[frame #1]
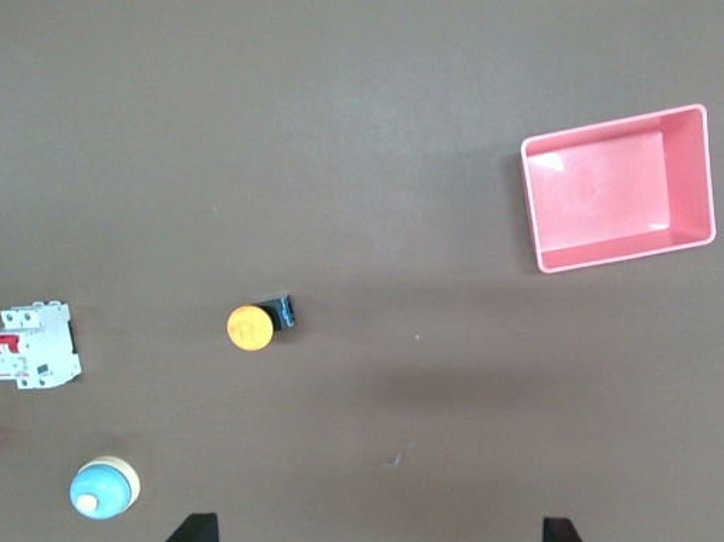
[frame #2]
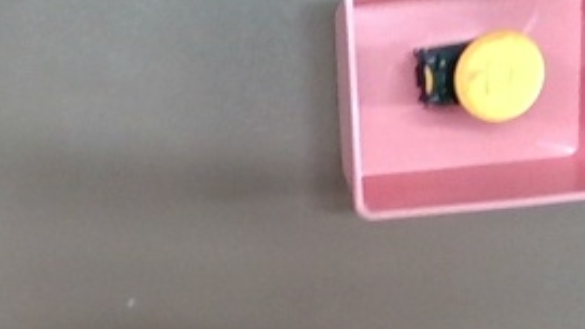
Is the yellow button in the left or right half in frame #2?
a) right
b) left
a
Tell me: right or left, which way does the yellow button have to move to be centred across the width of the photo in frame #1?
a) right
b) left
a
